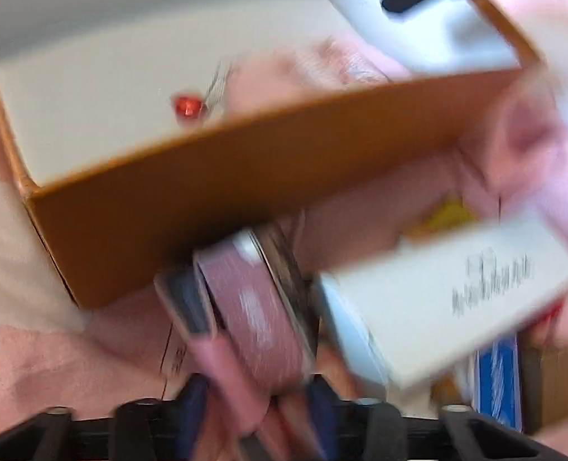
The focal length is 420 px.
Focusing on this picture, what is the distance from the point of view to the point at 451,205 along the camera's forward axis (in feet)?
0.849

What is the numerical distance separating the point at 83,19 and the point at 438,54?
266mm

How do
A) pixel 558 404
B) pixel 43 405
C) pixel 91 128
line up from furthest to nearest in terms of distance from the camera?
pixel 91 128, pixel 558 404, pixel 43 405

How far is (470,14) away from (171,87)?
0.217 meters

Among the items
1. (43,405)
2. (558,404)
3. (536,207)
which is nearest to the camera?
(43,405)

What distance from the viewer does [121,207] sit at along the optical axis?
0.113m

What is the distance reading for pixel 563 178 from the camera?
27.5 cm

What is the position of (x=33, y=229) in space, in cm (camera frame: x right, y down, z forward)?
(-12.1, -0.4, 17.7)

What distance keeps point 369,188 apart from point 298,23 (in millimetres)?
161

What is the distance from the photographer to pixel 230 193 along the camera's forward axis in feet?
0.503

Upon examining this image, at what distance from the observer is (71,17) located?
0.806 ft

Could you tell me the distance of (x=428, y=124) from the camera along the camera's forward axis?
224mm

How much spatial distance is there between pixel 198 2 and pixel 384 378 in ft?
1.001

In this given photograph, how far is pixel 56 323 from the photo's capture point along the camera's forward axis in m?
0.154

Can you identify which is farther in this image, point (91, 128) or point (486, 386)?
point (91, 128)

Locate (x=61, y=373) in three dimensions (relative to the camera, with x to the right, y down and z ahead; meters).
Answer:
(-0.091, 0.056, 0.144)

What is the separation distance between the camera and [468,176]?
0.298 m

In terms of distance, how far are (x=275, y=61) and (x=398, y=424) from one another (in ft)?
0.848

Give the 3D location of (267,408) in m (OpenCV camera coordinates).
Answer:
(-0.005, 0.061, 0.133)

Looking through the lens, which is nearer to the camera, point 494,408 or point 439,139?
point 494,408

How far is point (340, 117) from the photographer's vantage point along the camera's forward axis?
0.492ft

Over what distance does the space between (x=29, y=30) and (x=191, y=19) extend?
0.398 feet

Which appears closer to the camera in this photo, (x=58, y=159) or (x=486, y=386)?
(x=486, y=386)
